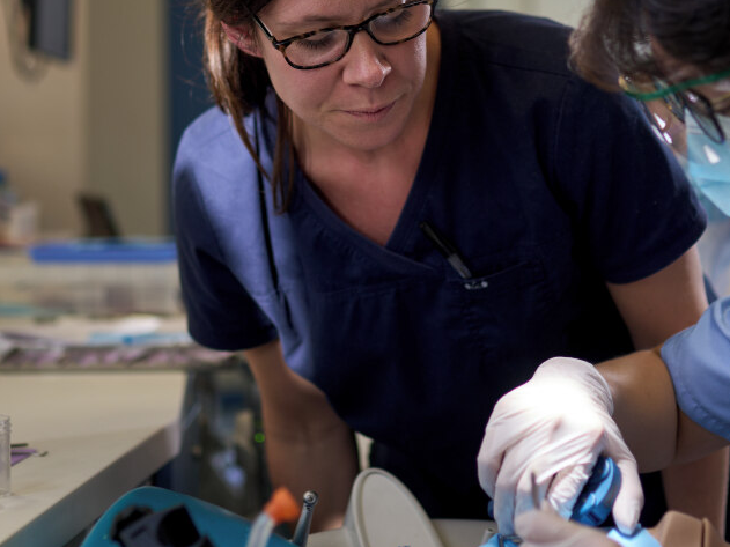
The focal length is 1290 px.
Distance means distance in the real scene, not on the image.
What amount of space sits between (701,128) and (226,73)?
62 centimetres

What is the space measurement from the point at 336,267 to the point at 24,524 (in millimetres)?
513

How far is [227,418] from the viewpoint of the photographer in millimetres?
2769

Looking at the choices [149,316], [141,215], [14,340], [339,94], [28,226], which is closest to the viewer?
[339,94]

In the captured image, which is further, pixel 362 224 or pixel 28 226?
pixel 28 226

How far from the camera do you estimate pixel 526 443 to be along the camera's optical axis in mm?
1160

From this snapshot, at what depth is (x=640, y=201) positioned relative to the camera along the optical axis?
1.44m

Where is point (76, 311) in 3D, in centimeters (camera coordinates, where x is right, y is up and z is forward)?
(-63, -8, 278)

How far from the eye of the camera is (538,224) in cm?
147

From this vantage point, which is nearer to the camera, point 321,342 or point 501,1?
point 321,342

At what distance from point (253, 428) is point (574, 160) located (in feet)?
3.86

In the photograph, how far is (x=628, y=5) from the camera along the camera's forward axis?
39.4 inches

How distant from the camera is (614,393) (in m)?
1.30

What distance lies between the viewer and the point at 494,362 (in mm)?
1519

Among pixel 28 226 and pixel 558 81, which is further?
pixel 28 226

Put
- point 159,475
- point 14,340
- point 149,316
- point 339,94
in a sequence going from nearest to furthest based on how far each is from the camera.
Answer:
1. point 339,94
2. point 159,475
3. point 14,340
4. point 149,316

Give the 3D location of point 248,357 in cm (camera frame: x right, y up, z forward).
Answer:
(-16, -11, 174)

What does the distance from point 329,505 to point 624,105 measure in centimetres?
73

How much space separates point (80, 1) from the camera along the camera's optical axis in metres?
5.95

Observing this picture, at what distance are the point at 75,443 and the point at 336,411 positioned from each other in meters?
0.35

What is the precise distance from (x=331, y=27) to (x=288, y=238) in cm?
31

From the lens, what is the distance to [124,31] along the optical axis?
612 centimetres

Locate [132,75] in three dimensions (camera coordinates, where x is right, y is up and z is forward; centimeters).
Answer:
(-114, 97, 621)
